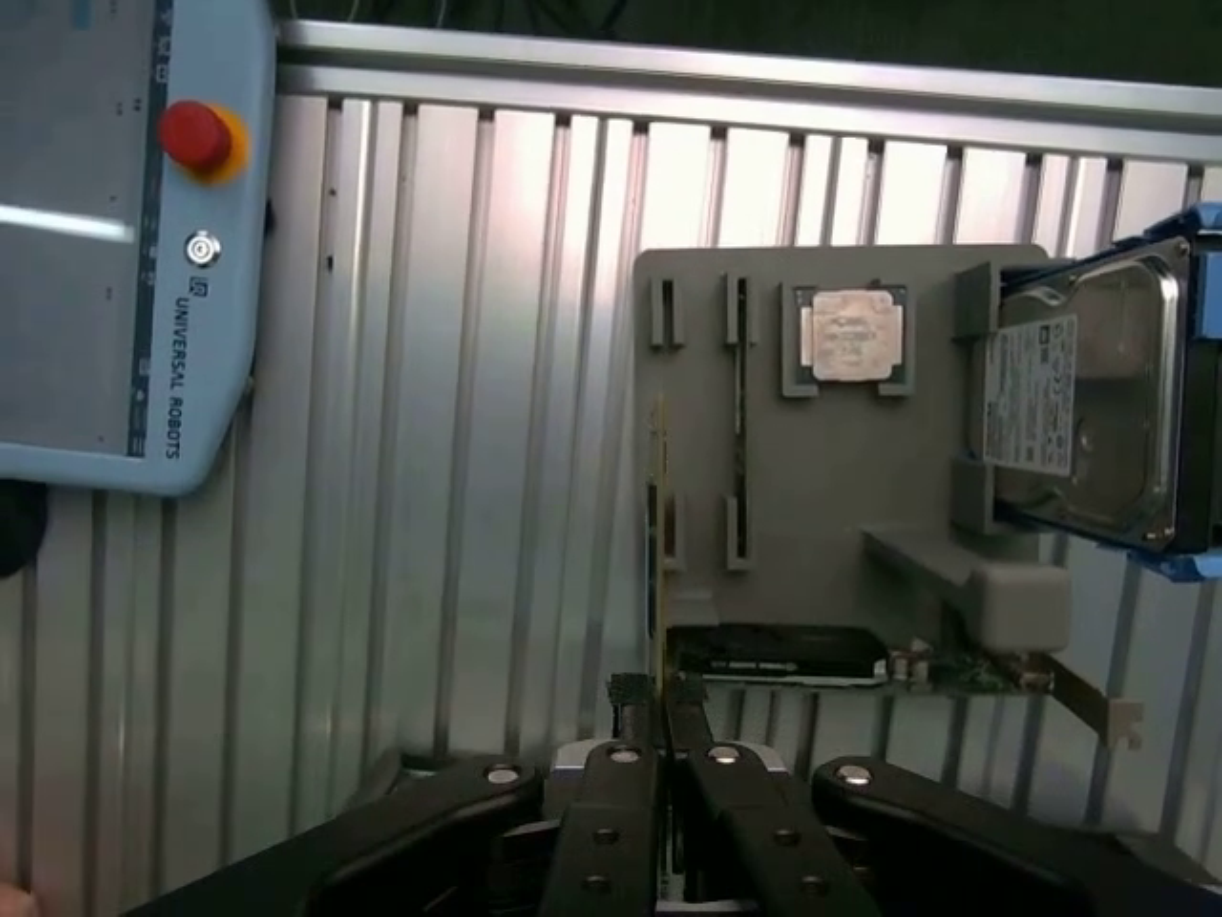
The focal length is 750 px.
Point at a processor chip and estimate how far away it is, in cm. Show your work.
Pixel: (850, 325)
Edge pixels: (802, 335), (902, 335)
Apparent span = 902 - 802 = 100 px
Real span ≈ 4.8 cm
Depth = focal length × real span / apparent span = 750 × 4.8 / 100 = 36.0 cm
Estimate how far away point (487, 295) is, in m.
0.39
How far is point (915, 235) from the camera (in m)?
0.38
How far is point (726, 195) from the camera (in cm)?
38.3
